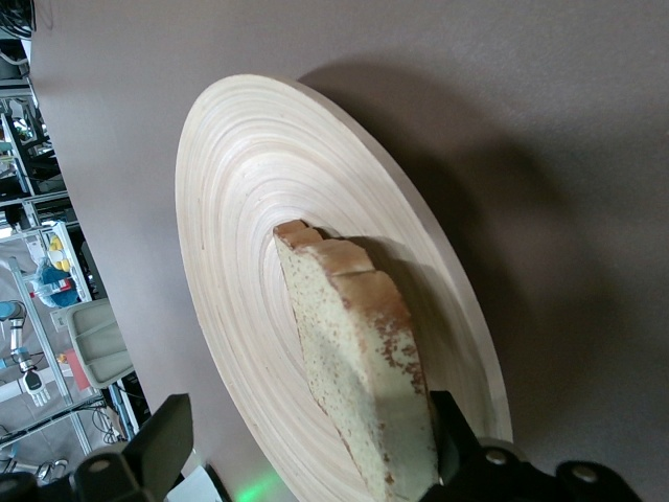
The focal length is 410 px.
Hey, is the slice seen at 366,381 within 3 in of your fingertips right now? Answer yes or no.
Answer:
yes
